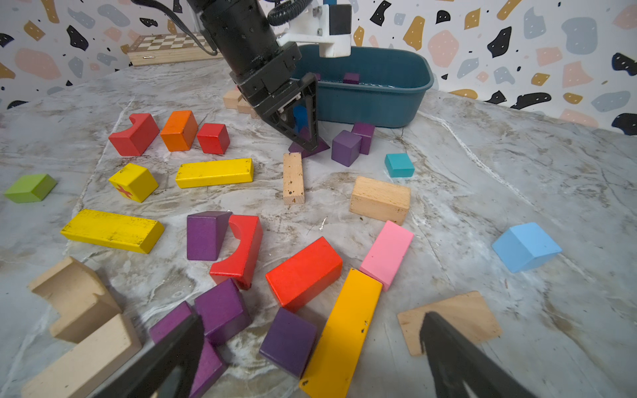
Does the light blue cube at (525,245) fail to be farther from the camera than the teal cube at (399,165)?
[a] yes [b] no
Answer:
a
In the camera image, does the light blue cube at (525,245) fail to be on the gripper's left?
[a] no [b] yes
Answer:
b
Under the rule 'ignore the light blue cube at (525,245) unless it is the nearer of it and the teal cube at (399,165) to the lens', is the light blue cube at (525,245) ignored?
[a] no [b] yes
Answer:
a
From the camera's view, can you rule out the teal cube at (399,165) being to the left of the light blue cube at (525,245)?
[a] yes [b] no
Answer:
b
